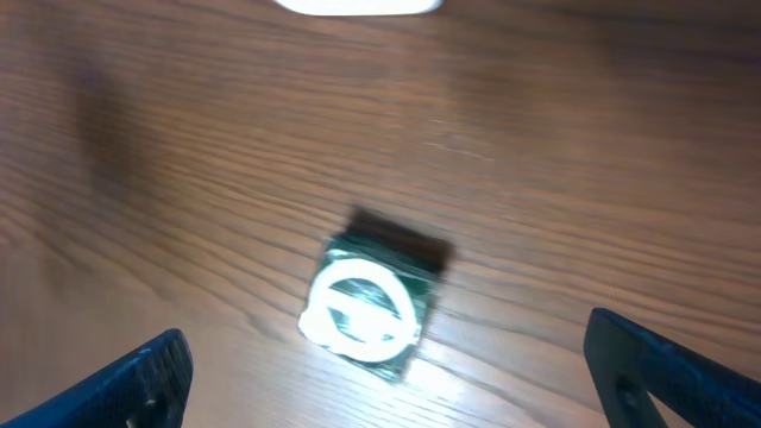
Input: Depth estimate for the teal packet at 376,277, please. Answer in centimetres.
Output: 20.2 cm
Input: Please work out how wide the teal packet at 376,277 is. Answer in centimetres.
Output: 6.4 cm
